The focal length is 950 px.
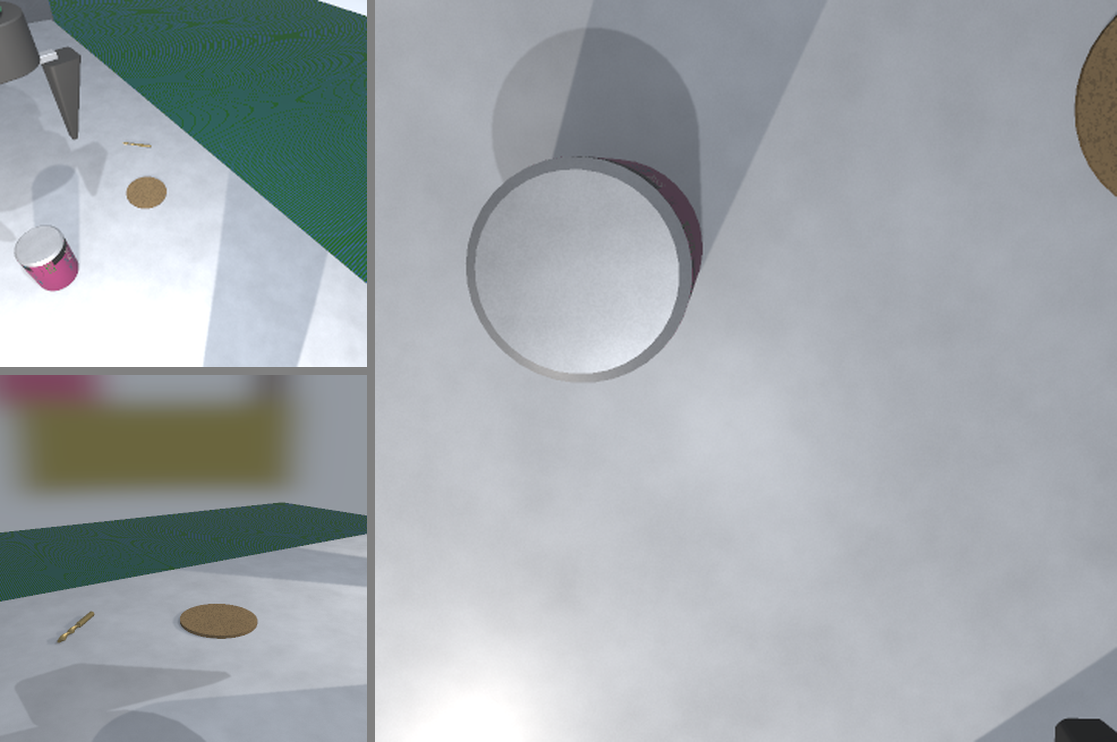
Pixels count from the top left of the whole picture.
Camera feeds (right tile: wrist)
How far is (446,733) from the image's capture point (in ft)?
1.511

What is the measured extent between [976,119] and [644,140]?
5.54 inches

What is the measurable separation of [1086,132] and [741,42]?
5.86 inches

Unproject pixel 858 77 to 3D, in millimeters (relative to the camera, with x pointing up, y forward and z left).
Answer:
(123, 399, -47)

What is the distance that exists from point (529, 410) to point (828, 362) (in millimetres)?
137

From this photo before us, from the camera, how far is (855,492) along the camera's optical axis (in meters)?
0.437

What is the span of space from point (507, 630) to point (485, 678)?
2.8cm

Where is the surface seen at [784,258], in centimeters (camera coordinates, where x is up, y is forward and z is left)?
(4.9, 41.4, -1.6)

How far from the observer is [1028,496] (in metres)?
0.438

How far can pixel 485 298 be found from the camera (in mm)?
306

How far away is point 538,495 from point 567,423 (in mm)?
38

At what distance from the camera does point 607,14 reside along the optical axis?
15.46 inches

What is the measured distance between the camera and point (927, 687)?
18.03 inches

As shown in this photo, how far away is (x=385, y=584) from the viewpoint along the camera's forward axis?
444 millimetres

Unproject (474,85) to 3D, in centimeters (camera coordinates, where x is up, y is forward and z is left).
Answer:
(12.0, 39.8, 11.4)

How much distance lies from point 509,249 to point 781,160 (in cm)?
14.6

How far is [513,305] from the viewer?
307 millimetres

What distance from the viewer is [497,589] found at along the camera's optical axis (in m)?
0.445
